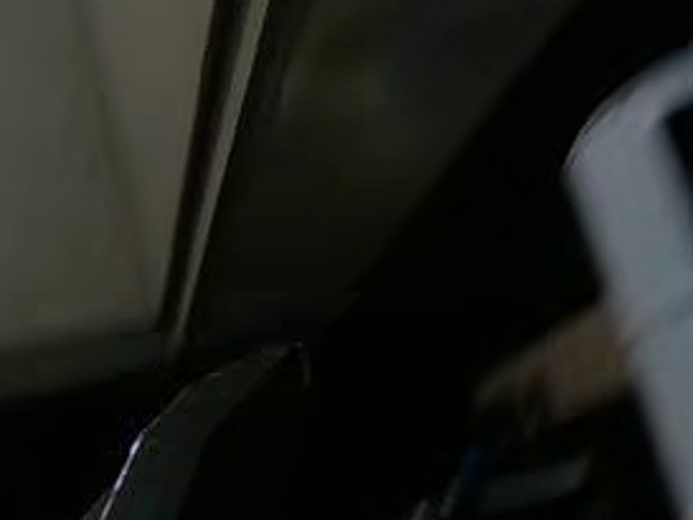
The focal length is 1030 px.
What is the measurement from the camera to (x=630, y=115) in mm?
436

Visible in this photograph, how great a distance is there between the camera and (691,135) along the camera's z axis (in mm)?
418

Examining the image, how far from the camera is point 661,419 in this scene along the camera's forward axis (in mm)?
453

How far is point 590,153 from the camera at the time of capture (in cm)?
46.5

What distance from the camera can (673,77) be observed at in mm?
424

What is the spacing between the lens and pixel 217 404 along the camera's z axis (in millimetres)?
93
